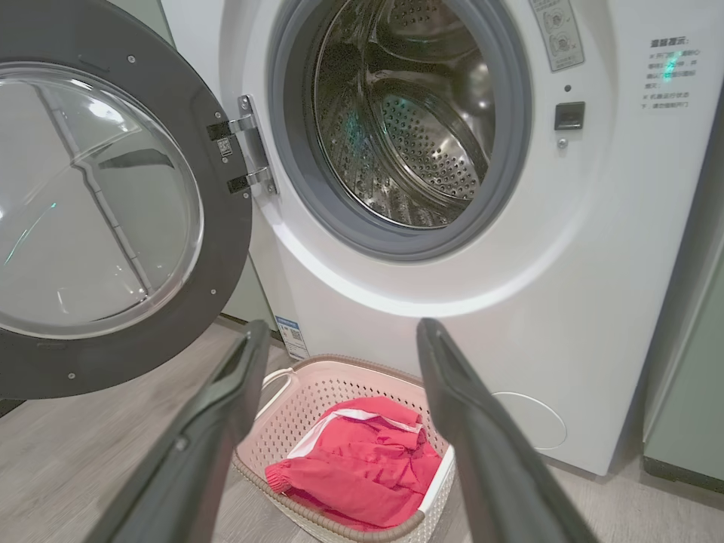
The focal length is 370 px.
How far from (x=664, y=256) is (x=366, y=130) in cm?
57.4

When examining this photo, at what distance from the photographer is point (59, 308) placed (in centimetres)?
41.7

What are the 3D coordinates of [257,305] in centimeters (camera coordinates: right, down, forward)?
(-23.7, 7.9, 82.5)

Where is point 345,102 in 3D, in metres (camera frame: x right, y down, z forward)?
(-0.033, -0.333, 0.759)

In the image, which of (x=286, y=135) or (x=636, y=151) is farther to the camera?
(x=286, y=135)

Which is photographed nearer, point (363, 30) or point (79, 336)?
point (79, 336)

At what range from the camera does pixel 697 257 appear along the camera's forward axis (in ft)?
1.11

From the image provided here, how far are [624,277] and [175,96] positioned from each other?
0.55 metres

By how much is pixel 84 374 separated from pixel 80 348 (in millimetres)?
39

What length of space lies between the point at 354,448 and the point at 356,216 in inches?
14.00

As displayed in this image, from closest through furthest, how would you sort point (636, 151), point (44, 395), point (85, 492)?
1. point (636, 151)
2. point (44, 395)
3. point (85, 492)

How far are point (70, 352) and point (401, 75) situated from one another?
0.75m

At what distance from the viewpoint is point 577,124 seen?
342 millimetres

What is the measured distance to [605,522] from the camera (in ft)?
1.56

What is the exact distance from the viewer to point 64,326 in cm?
42.0

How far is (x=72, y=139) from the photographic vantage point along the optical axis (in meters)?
0.40

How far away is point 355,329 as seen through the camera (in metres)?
0.64

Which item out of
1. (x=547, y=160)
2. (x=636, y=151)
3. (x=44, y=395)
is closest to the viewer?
(x=636, y=151)

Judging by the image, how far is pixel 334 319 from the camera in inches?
26.06

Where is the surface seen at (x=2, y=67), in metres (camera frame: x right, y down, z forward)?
(-0.350, -0.201, 0.341)

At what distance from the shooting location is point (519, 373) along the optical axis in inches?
19.32

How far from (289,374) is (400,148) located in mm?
509

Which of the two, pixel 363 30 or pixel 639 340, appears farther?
pixel 363 30
